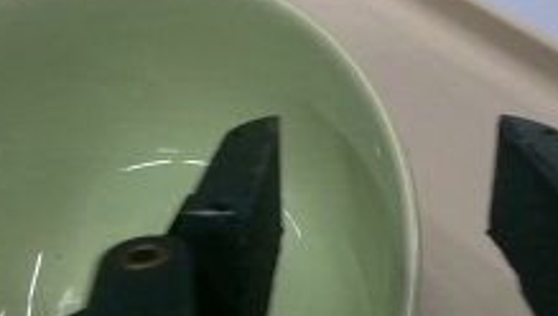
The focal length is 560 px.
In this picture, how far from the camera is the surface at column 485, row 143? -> 14.9cm.
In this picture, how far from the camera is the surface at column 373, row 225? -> 14.0cm.
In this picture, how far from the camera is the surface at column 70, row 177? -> 16.1cm.
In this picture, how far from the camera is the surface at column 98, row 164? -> 16.4cm.
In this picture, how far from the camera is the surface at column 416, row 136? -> 15.5cm.
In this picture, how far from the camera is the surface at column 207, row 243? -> 7.3cm.
